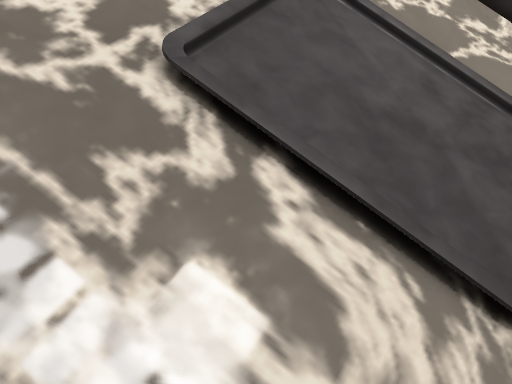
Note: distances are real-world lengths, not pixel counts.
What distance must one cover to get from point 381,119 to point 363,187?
0.115 m

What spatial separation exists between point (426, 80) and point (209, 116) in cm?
28.4

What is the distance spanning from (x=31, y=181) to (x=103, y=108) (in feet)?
0.281

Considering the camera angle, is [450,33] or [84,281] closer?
[84,281]

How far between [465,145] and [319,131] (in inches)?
6.86

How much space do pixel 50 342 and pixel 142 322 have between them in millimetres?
50

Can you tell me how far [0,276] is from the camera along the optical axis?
0.270m

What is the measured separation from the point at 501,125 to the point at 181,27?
1.224ft

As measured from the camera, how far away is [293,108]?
0.438 m

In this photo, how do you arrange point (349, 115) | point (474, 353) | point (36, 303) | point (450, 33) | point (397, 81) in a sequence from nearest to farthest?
1. point (36, 303)
2. point (474, 353)
3. point (349, 115)
4. point (397, 81)
5. point (450, 33)

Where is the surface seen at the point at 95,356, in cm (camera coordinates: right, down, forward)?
(-8.7, 9.0, 26.2)

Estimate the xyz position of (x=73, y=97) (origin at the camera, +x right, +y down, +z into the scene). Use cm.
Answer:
(-13.8, -7.2, 36.4)

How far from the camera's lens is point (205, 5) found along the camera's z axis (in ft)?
1.631

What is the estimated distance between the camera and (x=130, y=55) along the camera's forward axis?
1.356ft

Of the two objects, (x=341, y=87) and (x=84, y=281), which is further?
(x=341, y=87)

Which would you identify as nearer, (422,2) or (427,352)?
(427,352)

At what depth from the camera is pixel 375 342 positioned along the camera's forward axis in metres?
0.329

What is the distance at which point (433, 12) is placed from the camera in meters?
0.683

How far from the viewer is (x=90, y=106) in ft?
1.197

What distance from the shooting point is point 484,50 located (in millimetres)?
666

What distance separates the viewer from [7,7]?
397mm

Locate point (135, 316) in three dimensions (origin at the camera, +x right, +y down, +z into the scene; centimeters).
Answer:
(-7.1, 7.3, 28.3)

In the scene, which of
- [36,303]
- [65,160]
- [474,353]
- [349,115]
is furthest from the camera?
[349,115]
